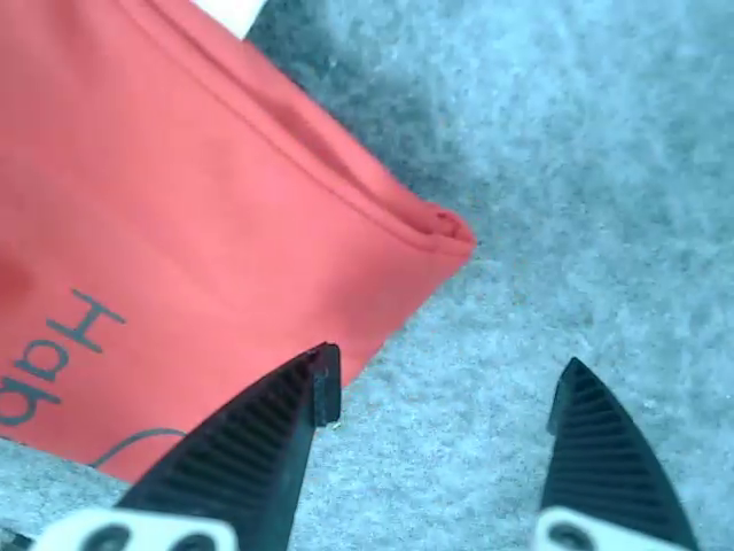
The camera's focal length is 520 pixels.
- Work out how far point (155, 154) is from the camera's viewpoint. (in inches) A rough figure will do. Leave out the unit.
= 5
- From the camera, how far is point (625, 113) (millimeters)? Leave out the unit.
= 130
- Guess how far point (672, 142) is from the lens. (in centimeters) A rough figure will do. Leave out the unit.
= 13
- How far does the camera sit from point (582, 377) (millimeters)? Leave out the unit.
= 112
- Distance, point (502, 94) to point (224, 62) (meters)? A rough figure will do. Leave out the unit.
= 0.07
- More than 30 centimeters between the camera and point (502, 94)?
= no
